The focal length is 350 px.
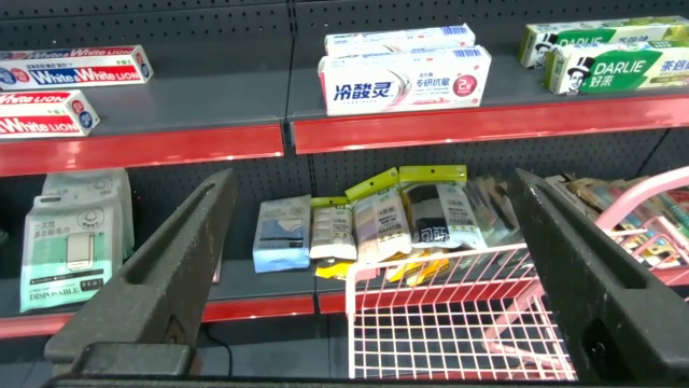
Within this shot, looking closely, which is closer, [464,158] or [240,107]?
[240,107]

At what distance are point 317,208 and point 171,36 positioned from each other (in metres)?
0.465

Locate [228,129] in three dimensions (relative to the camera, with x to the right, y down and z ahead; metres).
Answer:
(-0.138, -0.074, 0.423)

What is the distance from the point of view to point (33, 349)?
1.021 metres

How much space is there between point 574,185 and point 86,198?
3.650 feet

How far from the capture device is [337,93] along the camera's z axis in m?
0.405

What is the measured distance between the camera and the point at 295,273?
0.768 m

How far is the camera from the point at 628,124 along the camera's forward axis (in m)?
0.461

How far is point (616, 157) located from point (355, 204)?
0.678 metres

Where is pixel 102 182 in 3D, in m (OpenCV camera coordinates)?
(-0.549, -0.022, 0.808)

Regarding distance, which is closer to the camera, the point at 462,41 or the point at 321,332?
the point at 462,41

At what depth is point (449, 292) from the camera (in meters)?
0.744

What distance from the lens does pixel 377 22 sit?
65.0cm

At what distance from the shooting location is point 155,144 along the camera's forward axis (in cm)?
42.6

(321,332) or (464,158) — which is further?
(321,332)

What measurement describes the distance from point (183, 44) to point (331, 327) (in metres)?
0.849

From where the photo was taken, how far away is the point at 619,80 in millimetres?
446
